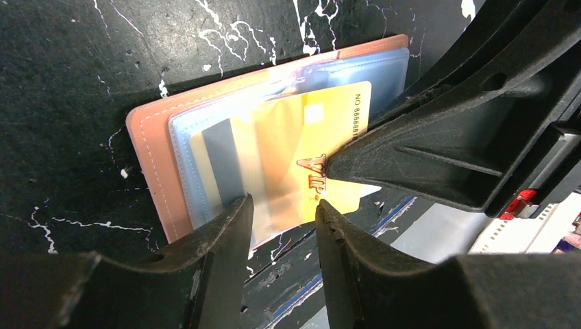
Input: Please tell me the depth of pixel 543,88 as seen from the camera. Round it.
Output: 0.11 meters.
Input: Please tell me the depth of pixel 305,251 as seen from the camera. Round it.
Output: 0.23 meters.
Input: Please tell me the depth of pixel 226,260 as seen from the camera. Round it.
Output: 0.09 meters.
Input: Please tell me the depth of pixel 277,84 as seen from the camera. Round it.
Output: 0.13 meters.
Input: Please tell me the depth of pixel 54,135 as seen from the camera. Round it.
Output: 0.09 meters.
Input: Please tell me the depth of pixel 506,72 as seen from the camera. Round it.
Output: 0.11 meters.
